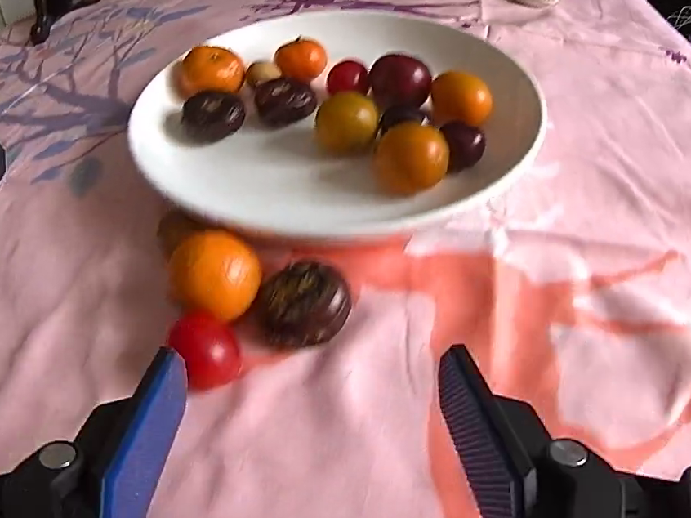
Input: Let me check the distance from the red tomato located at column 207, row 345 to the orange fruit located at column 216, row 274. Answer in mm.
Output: 29 mm.
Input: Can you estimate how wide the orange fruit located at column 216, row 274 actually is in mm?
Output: 39 mm.
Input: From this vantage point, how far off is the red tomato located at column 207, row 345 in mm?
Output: 188 mm.
